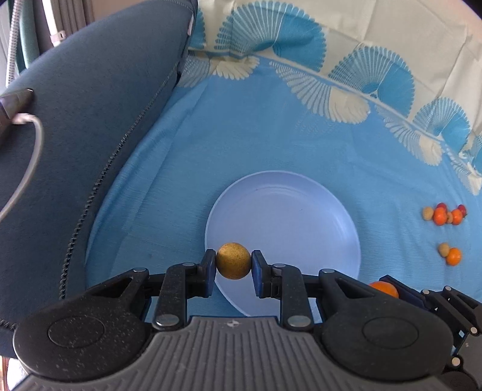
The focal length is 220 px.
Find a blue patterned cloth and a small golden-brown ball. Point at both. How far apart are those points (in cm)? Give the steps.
Blue patterned cloth: pixel (241, 113), depth ≈ 36.9 cm
Small golden-brown ball: pixel (233, 258), depth ≈ 12.9 cm
Offset in the image plane ≈ 18.8 cm
Depth offset = 36.9 - 12.9 = 24.0 cm
Total distance = √(offset in the image plane² + depth offset²) = √(18.8² + 24.0²) = 30.5 cm
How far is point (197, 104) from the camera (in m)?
0.361
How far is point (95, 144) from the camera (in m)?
0.214
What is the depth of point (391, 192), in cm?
34.4
